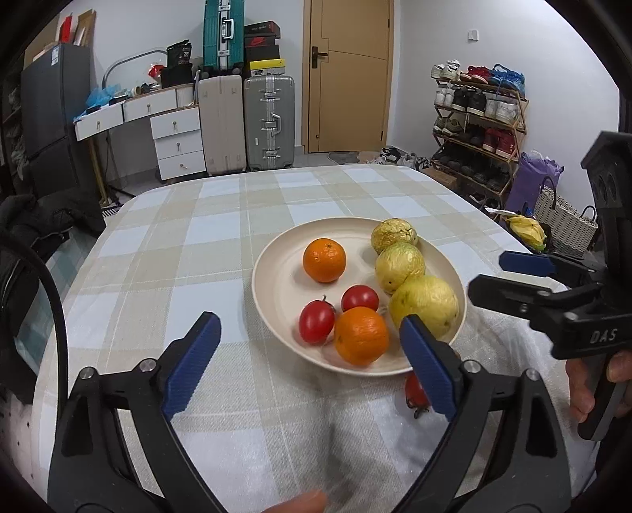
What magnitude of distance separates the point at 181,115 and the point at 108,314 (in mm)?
1818

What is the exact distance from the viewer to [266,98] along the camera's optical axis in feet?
5.096

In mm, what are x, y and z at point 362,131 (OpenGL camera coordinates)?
(602, 1325, -2502)

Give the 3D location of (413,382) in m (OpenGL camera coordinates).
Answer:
(0.081, -0.106, -0.156)

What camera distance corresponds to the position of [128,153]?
1.716 metres

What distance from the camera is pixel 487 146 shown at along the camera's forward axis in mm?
1262

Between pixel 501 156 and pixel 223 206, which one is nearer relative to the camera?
pixel 223 206

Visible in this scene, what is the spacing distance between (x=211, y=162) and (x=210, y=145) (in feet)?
0.461

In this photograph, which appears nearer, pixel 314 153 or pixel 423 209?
pixel 423 209

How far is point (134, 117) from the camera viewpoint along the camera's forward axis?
4.346ft

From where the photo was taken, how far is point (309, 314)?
206 mm

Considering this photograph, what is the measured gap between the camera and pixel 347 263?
299 mm

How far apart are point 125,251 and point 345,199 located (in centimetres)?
40.9

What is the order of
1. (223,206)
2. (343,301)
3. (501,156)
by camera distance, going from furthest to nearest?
1. (501,156)
2. (223,206)
3. (343,301)

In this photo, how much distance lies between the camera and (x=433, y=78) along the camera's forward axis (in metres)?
1.438

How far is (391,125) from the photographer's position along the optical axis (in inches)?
99.44

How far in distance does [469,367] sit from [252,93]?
193.8 centimetres
